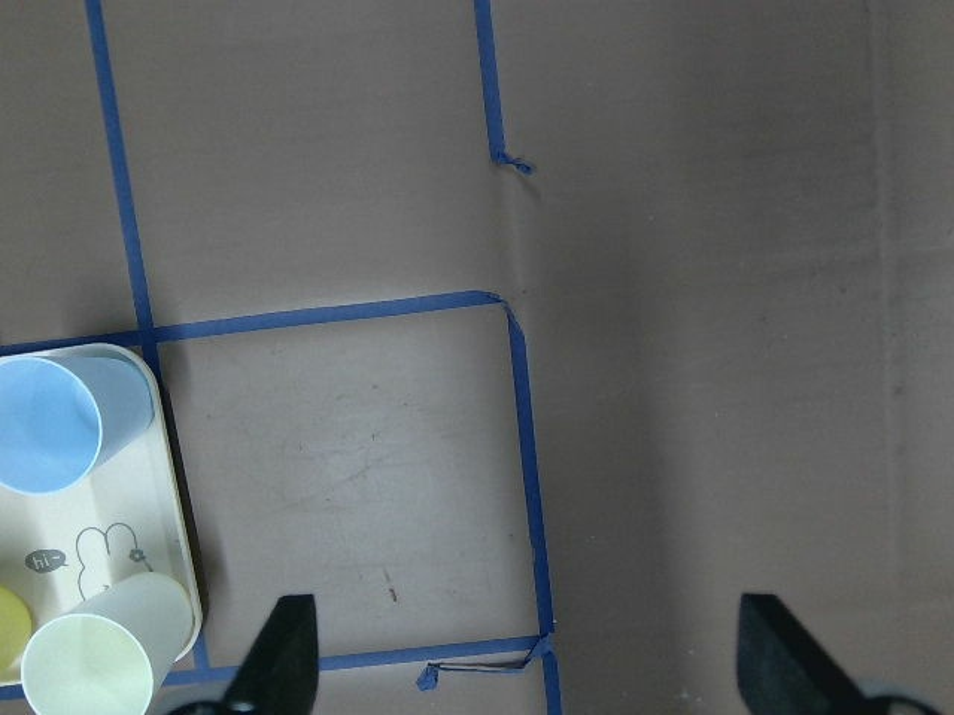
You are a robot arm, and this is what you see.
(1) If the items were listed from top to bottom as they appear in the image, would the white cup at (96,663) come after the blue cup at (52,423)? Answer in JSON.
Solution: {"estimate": "yes"}
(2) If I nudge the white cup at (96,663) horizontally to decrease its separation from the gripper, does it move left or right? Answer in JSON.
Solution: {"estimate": "right"}
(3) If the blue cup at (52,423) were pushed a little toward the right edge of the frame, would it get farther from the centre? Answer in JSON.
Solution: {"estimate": "no"}
